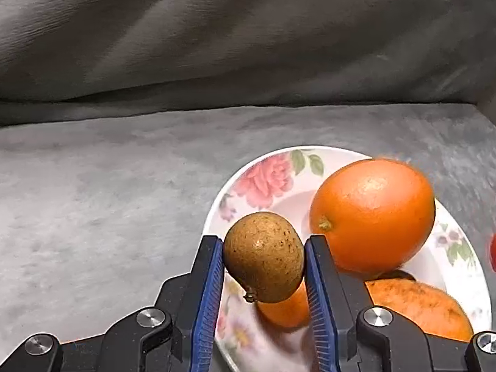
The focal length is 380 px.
If the arm swaps the places of the small orange at (371, 208) and the small brown fruit at (263, 247), which way does the small brown fruit at (263, 247) travel in the image, right or left?
right

Sweeping the gripper from the image's right edge toward its left edge, which object does it meet first, the small brown fruit at (263, 247) or the small orange at (371, 208)?
the small orange

Suppose the small brown fruit at (263, 247) and the small orange at (371, 208) were shifted, keeping their distances from the camera, so it looked straight through both. Which would be in front, the small brown fruit at (263, 247) or the small orange at (371, 208)?
the small brown fruit

